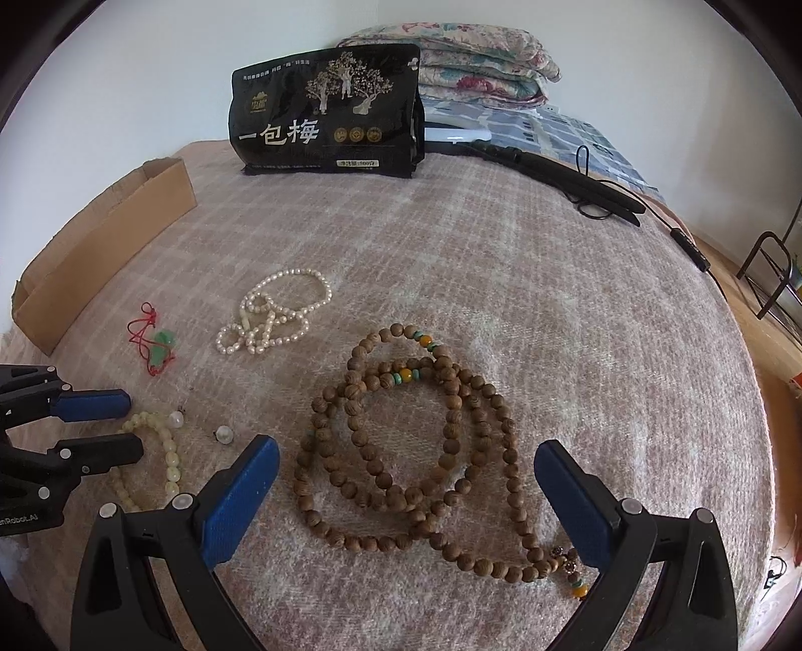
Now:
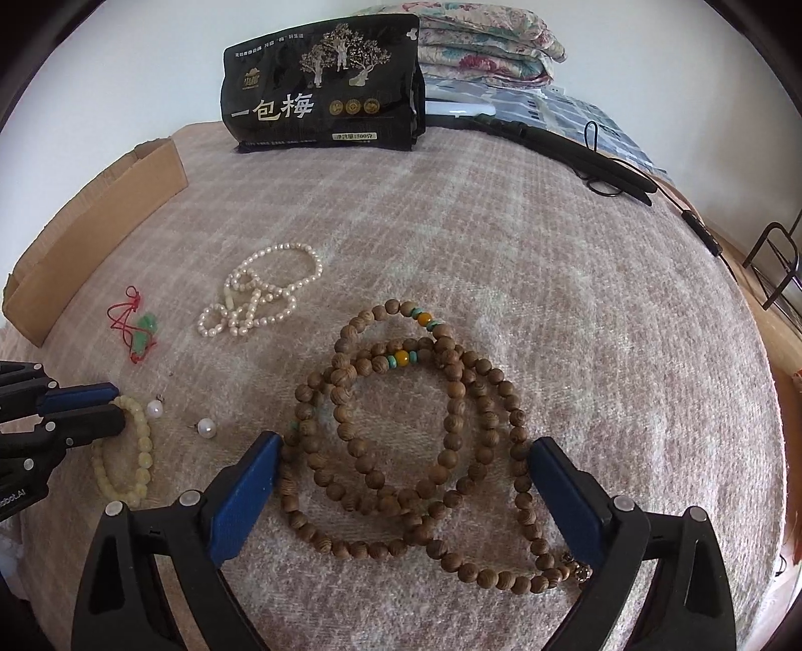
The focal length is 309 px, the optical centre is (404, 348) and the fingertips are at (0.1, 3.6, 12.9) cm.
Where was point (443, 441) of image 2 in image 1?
[442, 447]
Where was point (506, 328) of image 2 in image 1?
[498, 349]
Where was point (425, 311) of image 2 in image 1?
[426, 334]
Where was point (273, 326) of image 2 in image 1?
[288, 345]
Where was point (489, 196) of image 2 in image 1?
[484, 223]
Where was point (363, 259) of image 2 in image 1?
[368, 285]
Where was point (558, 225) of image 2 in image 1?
[548, 250]
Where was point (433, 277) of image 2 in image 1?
[432, 303]
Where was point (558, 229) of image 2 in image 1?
[548, 254]
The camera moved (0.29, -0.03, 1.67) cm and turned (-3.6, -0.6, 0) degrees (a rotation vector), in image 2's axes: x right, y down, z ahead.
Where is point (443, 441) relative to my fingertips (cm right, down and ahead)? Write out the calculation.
Same point in image 1: (442, 447)
Lens distortion: too large to triangulate
Depth by eye ~ 10.3 cm
Right of the camera = (x - centre x) * depth / focal length = (443 - 404) * 10.3 / 309 = 1.3 cm
Down from the camera = (y - centre y) * depth / focal length = (441 - 348) * 10.3 / 309 = 3.1 cm
Offset = (right, down, depth) - fingertips = (1.3, 3.1, 10.3) - (0.1, 3.6, 12.9) = (1.2, -0.5, -2.6) cm
Between the fingers? maybe
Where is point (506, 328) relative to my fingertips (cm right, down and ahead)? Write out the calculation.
Same point in image 1: (498, 349)
Lens distortion: small
Without the rotation = (498, 349) rotated by (3.6, 0.6, 0) degrees = (502, 330)
Disparity in x = 502 - 506 = -4 px, too small to triangulate
Depth by eye ~ 13.7 cm
Right of the camera ~ 4.7 cm
Down from the camera ~ -0.9 cm
Offset = (right, down, depth) - fingertips = (4.7, -0.9, 13.7) - (0.1, 3.6, 12.9) = (4.6, -4.5, 0.8) cm
Between the fingers? no
